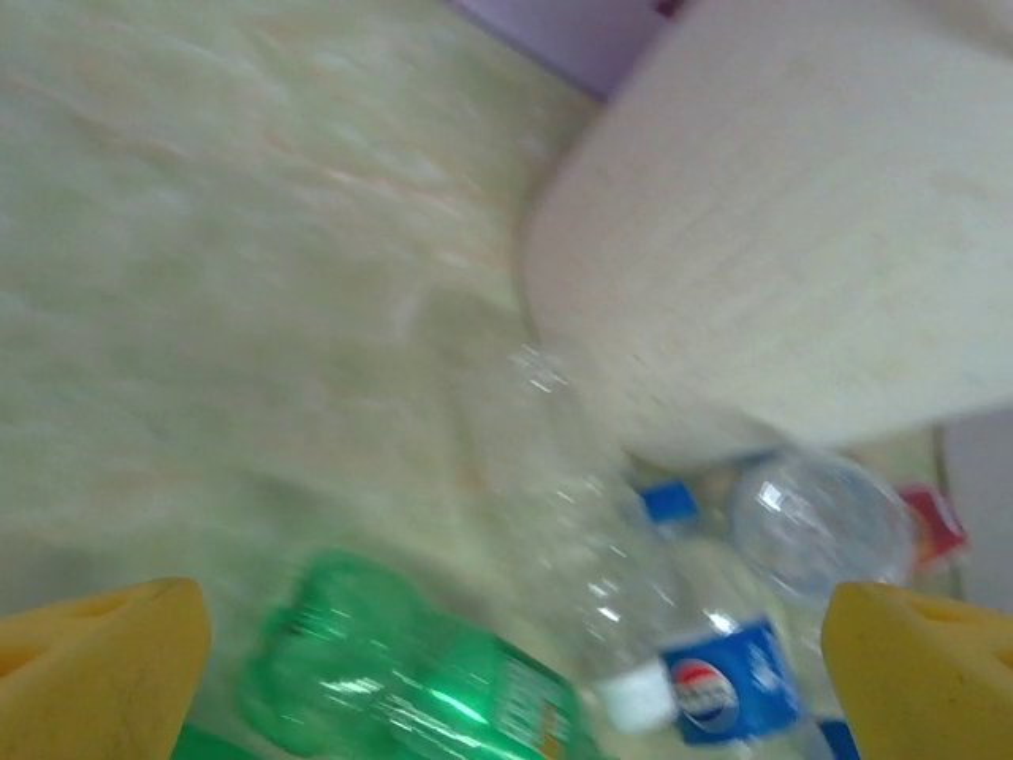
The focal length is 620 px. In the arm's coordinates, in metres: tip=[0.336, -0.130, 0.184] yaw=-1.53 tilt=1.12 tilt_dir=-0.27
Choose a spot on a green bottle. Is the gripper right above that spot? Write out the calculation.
Green bottle: at (396, 673)
Where the gripper would land: (298, 645)
Gap right in the image ≈ 0.030 m
Gap up in the image ≈ -0.006 m
Image right, in the arm's axes = (cos(yaw), sin(yaw)) = (cos(-1.53), sin(-1.53)) = (0.041, -0.999)
Image up, in the arm's axes = (-sin(yaw), cos(yaw)) = (0.999, 0.041)
Move = gap right × image right + gap up × image up = 0.030 × (0.041, -0.999) + (-0.006) × (0.999, 0.041) = (-0.005, -0.030) m
New position = tip + move = (0.336, -0.130) + (-0.005, -0.030) = (0.331, -0.160) m
Distance to move = √((-0.005)² + (-0.030)²) = 0.030 m
Lined up (within 0.02 m)? 0.030 ≥ 0.02, so no
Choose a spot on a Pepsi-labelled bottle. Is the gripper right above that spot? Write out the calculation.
Pepsi-labelled bottle: at (720, 681)
Where the gripper would land: (298, 645)
Gap right in the image ≈ 0.179 m
Gap up in the image ≈ -0.001 m
Image right, in the arm's axes = (cos(yaw), sin(yaw)) = (cos(-1.53), sin(-1.53)) = (0.041, -0.999)
Image up, in the arm's axes = (-sin(yaw), cos(yaw)) = (0.999, 0.041)
Move = gap right × image right + gap up × image up = 0.179 × (0.041, -0.999) + (-0.001) × (0.999, 0.041) = (0.006, -0.179) m
New position = tip + move = (0.336, -0.130) + (0.006, -0.179) = (0.342, -0.309) m
Distance to move = √(0.006² + (-0.179)²) = 0.179 m
Lined up (within 0.02 m)? 0.179 ≥ 0.02, so no
